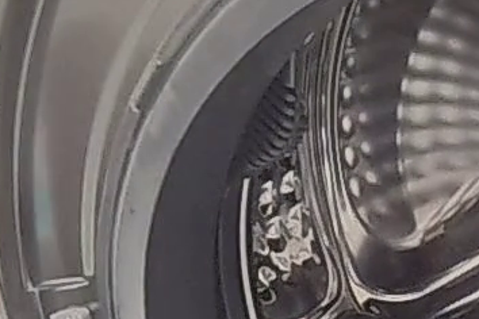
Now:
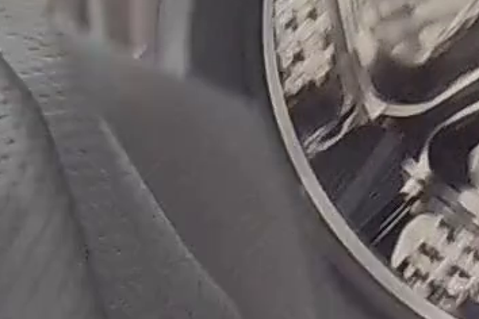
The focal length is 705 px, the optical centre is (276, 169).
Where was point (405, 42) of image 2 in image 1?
[394, 221]
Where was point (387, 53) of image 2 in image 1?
[375, 234]
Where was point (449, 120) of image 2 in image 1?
[444, 310]
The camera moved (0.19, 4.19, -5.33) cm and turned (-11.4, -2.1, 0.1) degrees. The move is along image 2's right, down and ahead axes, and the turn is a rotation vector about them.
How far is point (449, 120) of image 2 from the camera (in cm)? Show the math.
Same point in image 1: (444, 310)
Lens distortion: too large to triangulate
Depth: about 57.9 cm
